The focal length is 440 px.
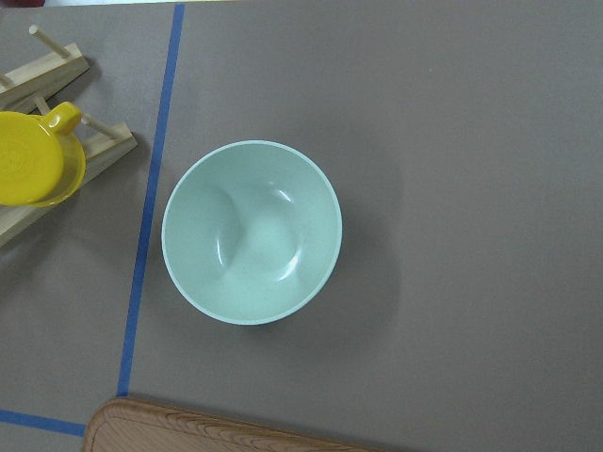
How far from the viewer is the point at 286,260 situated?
14.21 inches

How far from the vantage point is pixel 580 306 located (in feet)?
1.061

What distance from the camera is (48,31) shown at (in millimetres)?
447

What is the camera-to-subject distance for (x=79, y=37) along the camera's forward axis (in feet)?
1.441

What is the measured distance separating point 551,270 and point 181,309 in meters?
0.297

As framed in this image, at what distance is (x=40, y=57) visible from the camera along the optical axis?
41.3 cm

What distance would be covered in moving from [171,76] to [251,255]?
0.190 metres

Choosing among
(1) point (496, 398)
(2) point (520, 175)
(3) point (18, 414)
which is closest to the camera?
(1) point (496, 398)

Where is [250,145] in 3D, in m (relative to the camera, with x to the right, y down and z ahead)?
(-0.039, -0.062, 0.329)

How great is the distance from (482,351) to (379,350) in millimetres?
77

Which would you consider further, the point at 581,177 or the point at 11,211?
the point at 11,211

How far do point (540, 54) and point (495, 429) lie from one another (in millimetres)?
298

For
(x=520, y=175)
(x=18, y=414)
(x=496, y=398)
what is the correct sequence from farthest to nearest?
(x=18, y=414) → (x=520, y=175) → (x=496, y=398)

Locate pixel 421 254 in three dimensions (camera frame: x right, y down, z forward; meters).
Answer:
(0.095, 0.021, 0.348)

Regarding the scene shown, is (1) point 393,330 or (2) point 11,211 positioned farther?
(2) point 11,211

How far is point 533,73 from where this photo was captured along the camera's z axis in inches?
14.01

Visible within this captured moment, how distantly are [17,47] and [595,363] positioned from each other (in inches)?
23.53

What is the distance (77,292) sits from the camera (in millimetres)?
394

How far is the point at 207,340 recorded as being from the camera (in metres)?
0.367

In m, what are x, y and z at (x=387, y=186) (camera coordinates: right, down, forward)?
(0.071, -0.034, 0.362)

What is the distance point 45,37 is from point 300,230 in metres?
0.287

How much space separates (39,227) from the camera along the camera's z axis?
1.349 feet

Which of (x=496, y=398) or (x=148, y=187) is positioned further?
(x=148, y=187)
